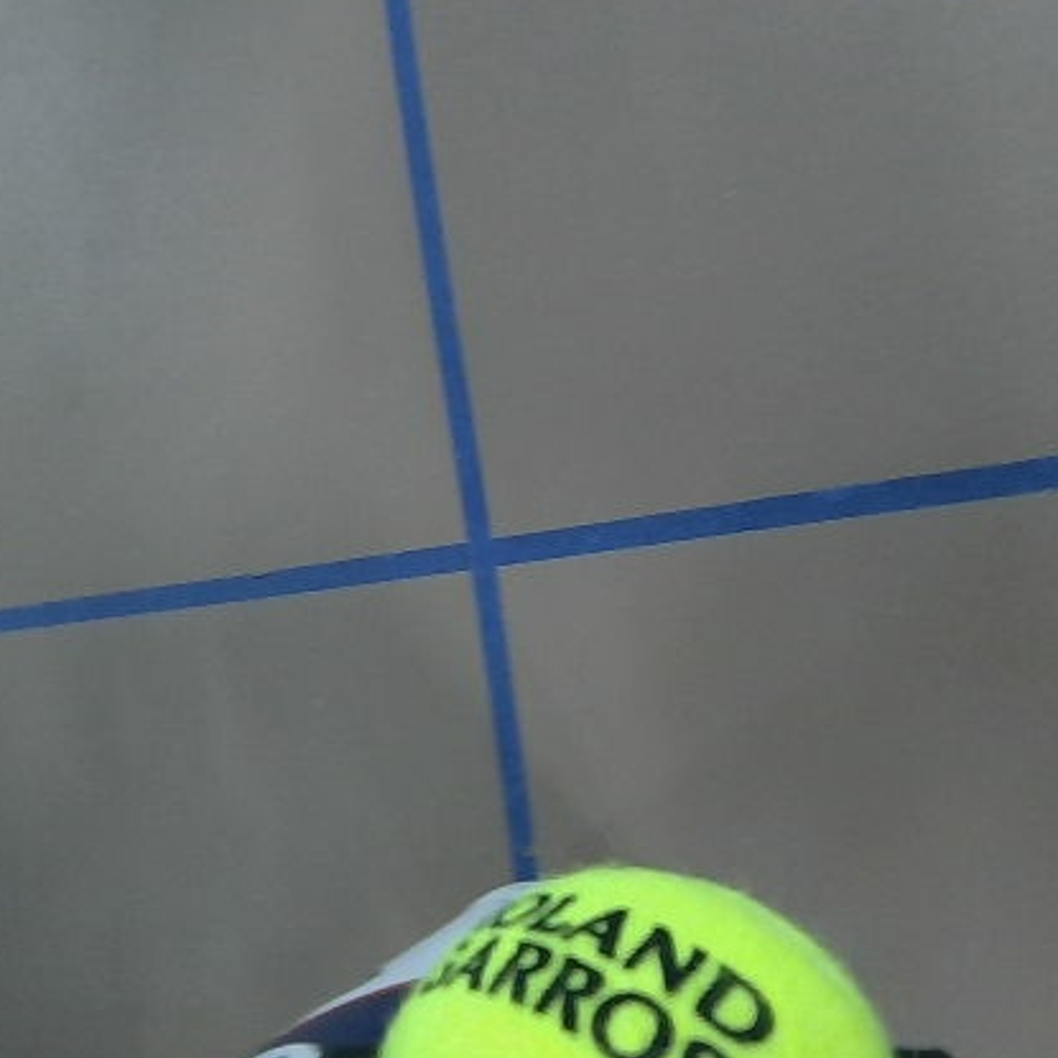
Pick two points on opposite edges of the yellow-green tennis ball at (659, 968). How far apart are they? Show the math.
Physical span ≈ 4.7 cm
Opposite edges: (434, 968), (845, 968)
Span in the image = 845 − 434 = 411 px
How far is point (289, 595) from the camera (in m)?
0.449
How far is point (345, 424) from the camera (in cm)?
44.1
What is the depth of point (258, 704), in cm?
45.2
